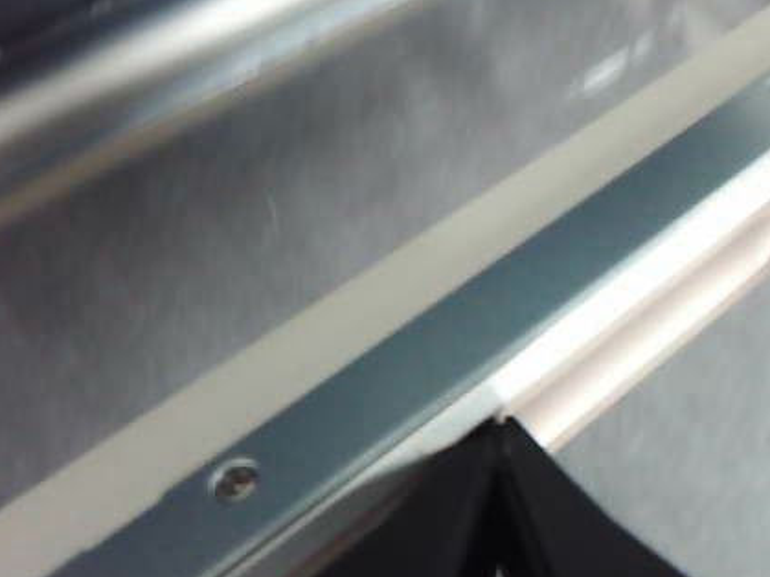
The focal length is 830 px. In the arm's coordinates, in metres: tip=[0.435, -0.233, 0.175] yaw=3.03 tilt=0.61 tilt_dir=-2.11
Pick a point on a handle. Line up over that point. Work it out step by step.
Handle: at (682, 322)
Where the gripper would land: (366, 458)
Offset right in the image: about 0.049 m
Offset up in the image: about 0.030 m
Image right, in the arm's axes = (cos(yaw), sin(yaw)) = (cos(3.03), sin(3.03)) = (-0.994, 0.111)
Image up, in the arm's axes = (-sin(yaw), cos(yaw)) = (-0.111, -0.994)
Move = offset right * image right + offset up * image up = 0.049 * (-0.994, 0.111) + 0.030 * (-0.111, -0.994) = (-0.052, -0.024) m
Target = tip + move = (0.435, -0.233) + (-0.052, -0.024) = (0.383, -0.257) m
Distance to move = sqrt((-0.052)^2 + (-0.024)^2) = 0.057 m
Lined up before moving (within 0.02 m)? 0.057 >= 0.02, so no
